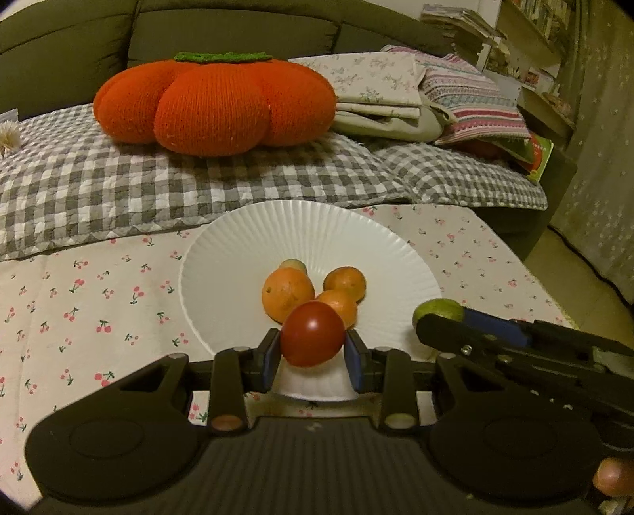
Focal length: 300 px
Query: Is the point at (373, 314) farther from the camera than the point at (442, 176), or is it the other way around?
Result: point at (442, 176)
Query: which one closer to camera, the point at (480, 48) or the point at (457, 206)?
Result: point at (457, 206)
Query: From the camera, how far is the point at (401, 328) in centimetres? Number only.
Result: 22.3
Query: How far away does the point at (230, 154) sit from the point where this was shot in centimetres? Number only.
Result: 30.8
